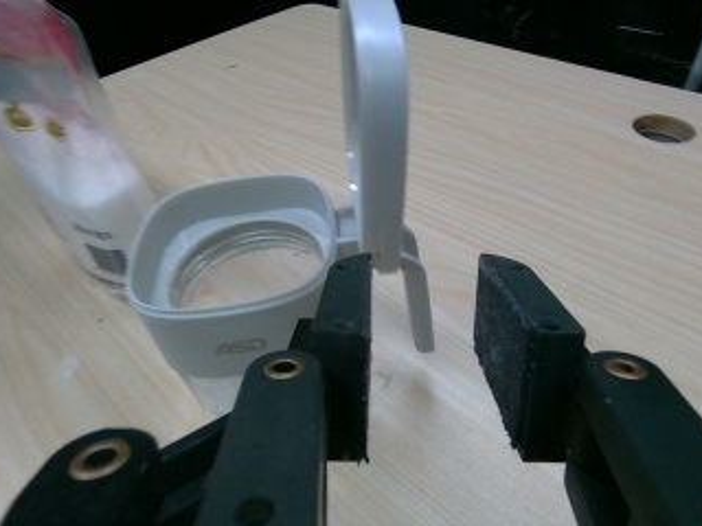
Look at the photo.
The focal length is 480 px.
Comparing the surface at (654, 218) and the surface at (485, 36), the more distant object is the surface at (485, 36).
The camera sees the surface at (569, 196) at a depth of 33.7cm.
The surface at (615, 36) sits 172.8cm from the camera.
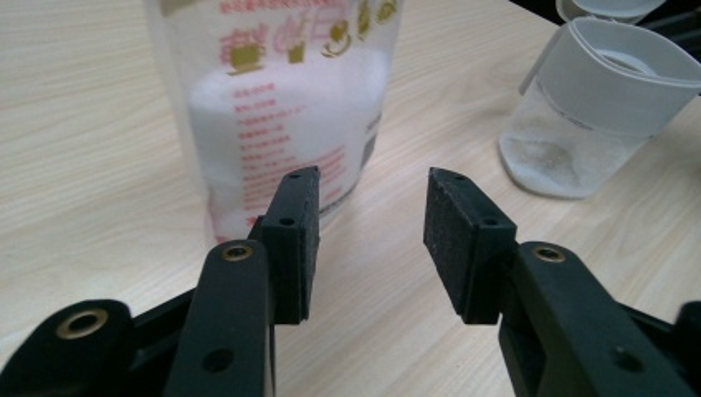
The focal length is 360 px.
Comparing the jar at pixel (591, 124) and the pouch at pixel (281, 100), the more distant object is the jar.
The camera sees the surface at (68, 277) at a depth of 18.0cm.
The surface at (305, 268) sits 8.3cm from the camera.
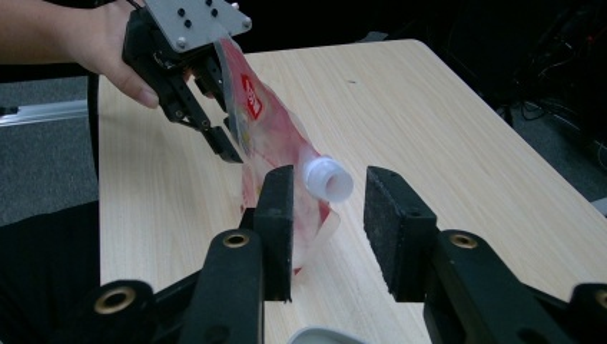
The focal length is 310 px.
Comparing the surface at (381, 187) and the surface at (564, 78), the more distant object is the surface at (564, 78).
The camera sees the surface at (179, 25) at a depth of 20.0cm.
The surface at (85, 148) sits 112.9cm from the camera.
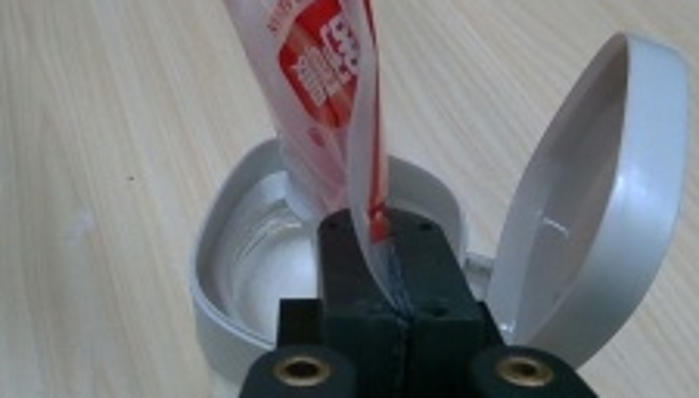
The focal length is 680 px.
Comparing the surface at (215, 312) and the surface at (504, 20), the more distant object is the surface at (504, 20).
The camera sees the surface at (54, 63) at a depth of 36.5cm.
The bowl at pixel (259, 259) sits 20.5cm from the camera.
